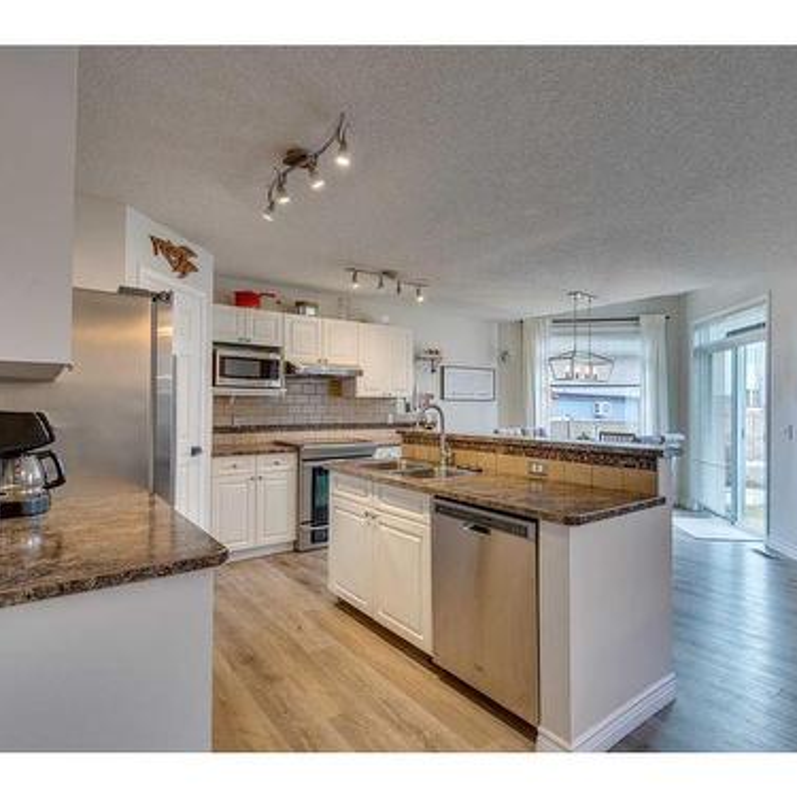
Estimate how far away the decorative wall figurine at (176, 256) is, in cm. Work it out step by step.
Edges: (150, 234), (191, 274)
True span ≈ 38.2 cm
Span in the image = √((191 - 150)² + (274 - 234)²) = 57 px
Focal length ≈ 520 px
Depth = focal length × true span / span in the image = 520 × 38.2 / 57 = 348.5 cm
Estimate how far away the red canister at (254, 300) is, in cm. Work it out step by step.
Edges: (232, 297), (275, 301)
True span ≈ 37.9 cm
Span in the image = √((275 - 232)² + (301 - 297)²) = 43 px
Depth = focal length × true span / span in the image = 520 × 37.9 / 43 = 458.3 cm
